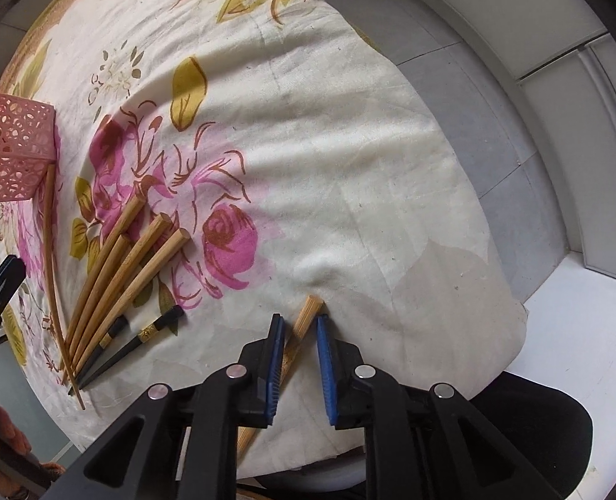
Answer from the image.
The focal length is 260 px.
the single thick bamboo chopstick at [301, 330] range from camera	12cm.
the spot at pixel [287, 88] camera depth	11cm.
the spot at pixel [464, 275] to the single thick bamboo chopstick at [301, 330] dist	9cm.
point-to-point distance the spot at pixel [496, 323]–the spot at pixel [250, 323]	14cm.
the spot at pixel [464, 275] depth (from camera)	11cm.
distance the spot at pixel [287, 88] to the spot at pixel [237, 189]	6cm.
